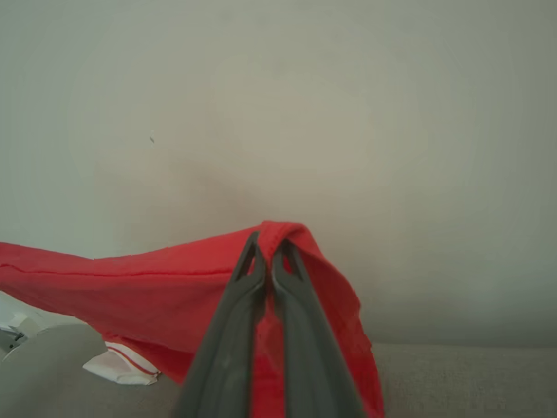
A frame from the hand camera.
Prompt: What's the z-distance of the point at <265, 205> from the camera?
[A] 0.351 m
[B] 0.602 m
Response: A

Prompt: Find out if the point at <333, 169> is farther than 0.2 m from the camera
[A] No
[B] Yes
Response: B

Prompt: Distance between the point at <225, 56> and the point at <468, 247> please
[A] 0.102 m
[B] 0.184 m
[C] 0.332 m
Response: C

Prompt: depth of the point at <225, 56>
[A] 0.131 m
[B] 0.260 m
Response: B

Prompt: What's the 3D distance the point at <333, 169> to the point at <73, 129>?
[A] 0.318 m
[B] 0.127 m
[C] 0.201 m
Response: A

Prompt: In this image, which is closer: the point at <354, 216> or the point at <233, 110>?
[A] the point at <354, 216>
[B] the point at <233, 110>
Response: B

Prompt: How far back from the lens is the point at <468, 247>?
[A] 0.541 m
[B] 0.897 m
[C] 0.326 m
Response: C

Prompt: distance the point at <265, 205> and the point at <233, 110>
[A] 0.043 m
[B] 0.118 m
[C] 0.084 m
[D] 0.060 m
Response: B

